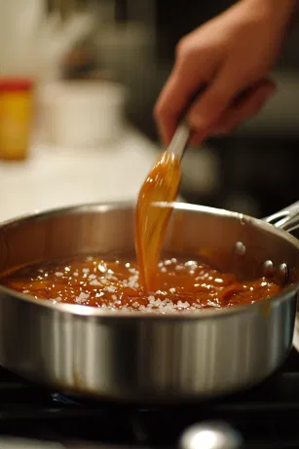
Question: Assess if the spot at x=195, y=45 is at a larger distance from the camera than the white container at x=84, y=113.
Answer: no

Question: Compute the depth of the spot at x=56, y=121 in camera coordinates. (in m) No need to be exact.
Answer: That's 1.6 metres.

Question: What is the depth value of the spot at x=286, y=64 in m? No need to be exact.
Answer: Approximately 1.6 metres.

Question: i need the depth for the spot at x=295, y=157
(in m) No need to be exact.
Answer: I'd estimate 1.6 metres.

